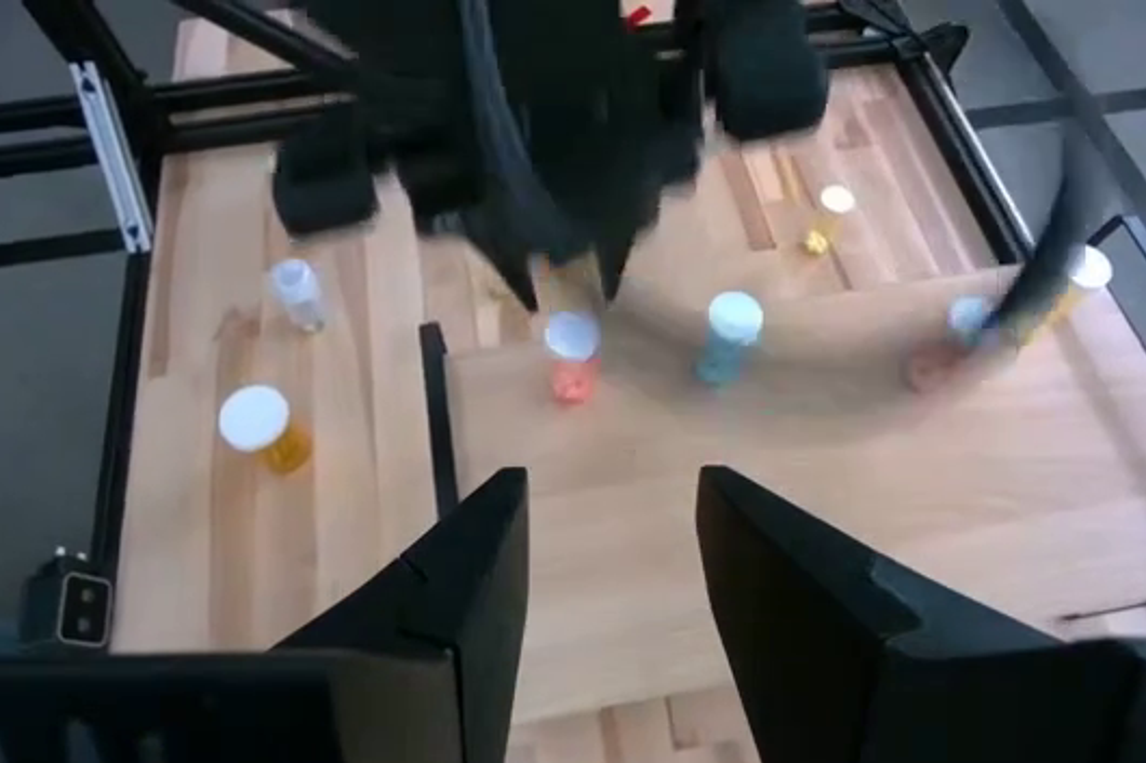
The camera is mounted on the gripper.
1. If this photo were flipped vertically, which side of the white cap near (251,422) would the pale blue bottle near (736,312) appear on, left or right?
right
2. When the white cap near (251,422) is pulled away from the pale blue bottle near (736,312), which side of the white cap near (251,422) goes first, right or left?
left
